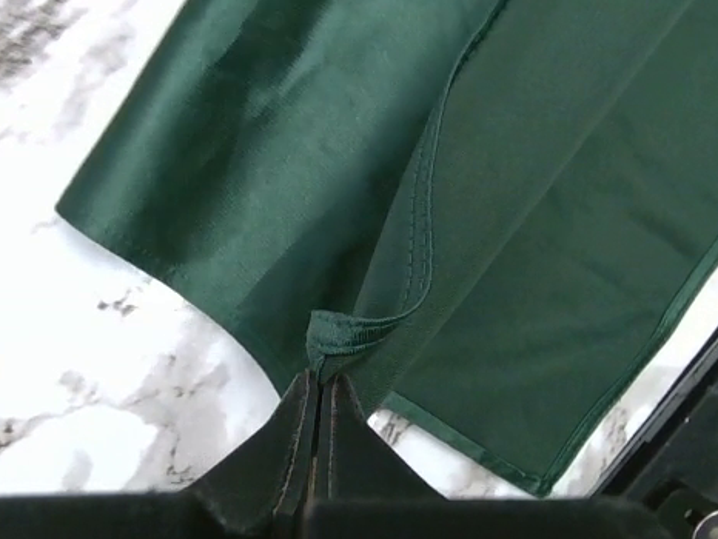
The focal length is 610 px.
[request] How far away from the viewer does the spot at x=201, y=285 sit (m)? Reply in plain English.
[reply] The depth is 0.243 metres.
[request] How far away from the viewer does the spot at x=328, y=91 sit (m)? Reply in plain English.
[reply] The depth is 0.241 metres.
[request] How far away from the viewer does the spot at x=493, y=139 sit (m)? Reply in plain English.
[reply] The depth is 0.244 metres.
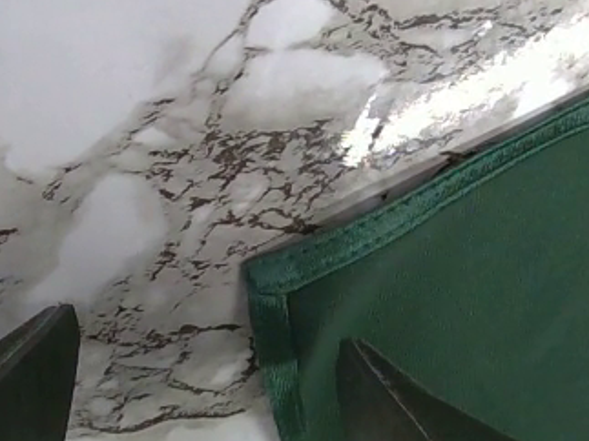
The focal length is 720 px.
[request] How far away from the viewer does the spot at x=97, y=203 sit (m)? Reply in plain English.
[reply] The depth is 0.142 metres.
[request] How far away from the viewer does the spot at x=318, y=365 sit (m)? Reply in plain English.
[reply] The depth is 0.170 metres.
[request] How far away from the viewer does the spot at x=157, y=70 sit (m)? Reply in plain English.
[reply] The depth is 0.137 metres.
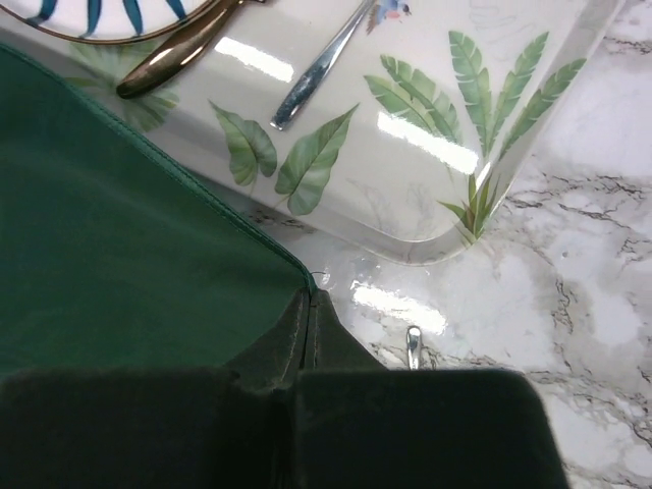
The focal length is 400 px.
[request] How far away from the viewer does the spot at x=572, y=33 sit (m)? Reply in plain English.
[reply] The depth is 0.216 metres.
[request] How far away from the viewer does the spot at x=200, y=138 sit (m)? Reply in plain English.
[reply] The depth is 0.251 metres.
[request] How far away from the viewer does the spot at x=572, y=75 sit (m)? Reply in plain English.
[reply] The depth is 0.214 metres.
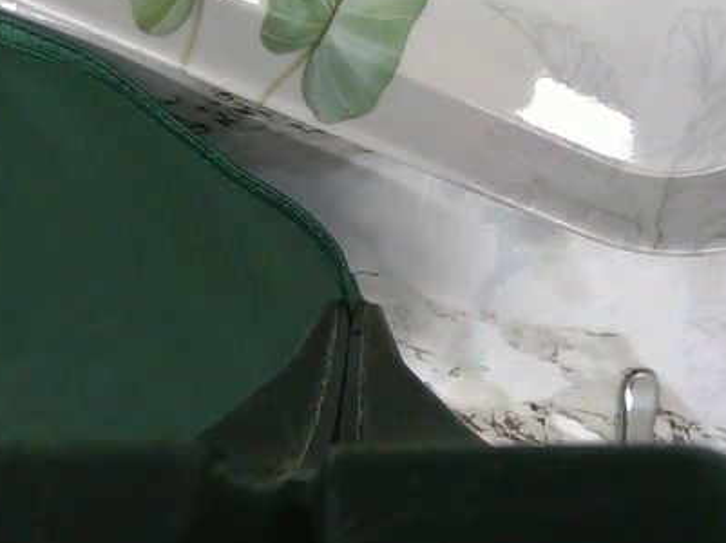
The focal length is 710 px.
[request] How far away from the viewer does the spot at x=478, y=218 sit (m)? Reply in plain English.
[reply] The depth is 0.176 metres.
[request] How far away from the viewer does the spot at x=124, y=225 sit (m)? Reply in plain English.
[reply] The depth is 0.194 metres.
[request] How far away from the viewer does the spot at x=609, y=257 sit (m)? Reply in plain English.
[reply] The depth is 0.178 metres.
